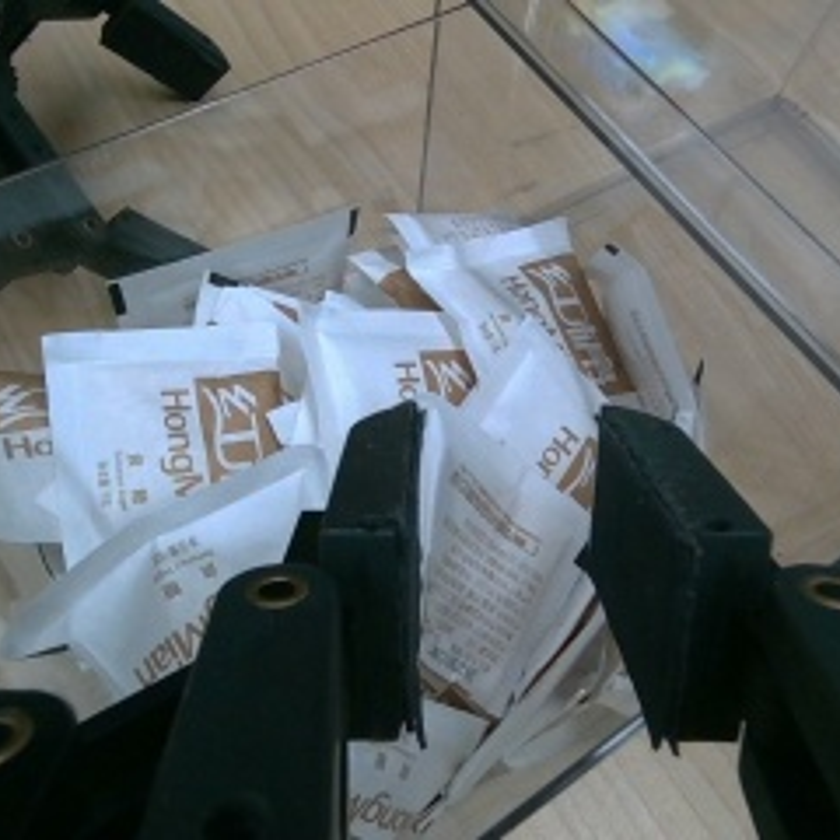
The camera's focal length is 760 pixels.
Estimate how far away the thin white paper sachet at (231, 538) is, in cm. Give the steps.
Actual size ≈ 5.0 cm
Edges: (79, 652), (320, 472)
Size in the image = sqrt((320 - 79)^2 + (652 - 472)^2) = 301 px
Depth = focal length * actual size / size in the image = 760 * 5.0 / 301 = 12.6 cm
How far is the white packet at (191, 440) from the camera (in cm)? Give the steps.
Actual size ≈ 4.4 cm
Edges: (57, 450), (274, 435)
Size in the image = sqrt((274 - 57)^2 + (450 - 435)^2) = 218 px
Depth = focal length * actual size / size in the image = 760 * 4.4 / 218 = 15.3 cm
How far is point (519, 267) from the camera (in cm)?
20.4
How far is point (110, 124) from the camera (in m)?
0.28
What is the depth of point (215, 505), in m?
0.14
